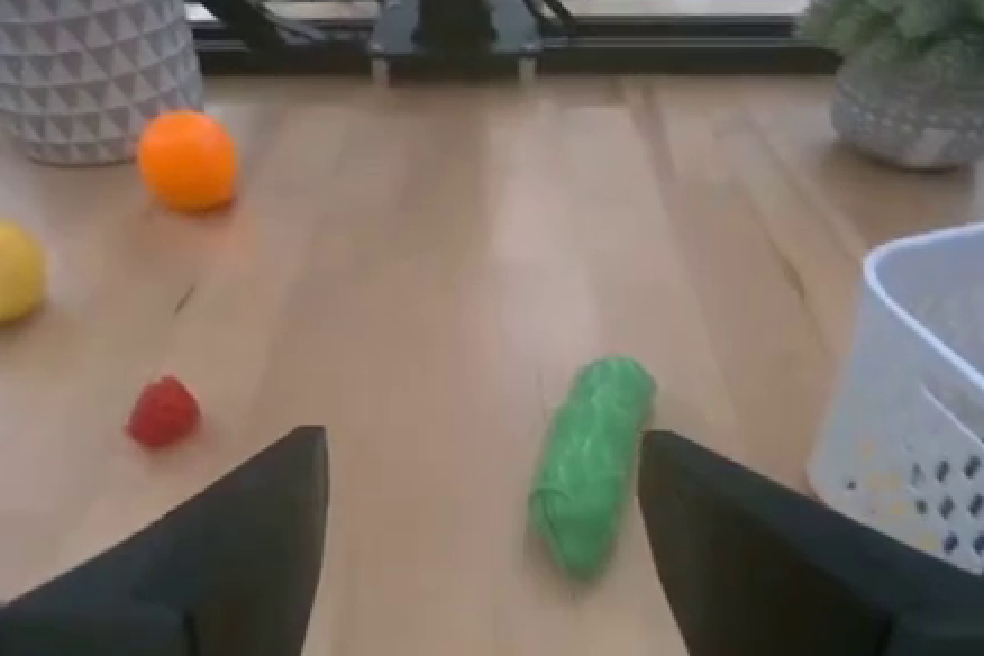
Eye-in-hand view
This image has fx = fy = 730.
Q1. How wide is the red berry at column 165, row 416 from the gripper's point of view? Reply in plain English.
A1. That'd be about 27 mm.

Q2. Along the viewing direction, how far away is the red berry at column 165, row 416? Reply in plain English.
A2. Approximately 271 mm.

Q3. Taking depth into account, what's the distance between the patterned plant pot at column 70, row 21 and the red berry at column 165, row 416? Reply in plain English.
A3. Roughly 264 mm in a straight line.

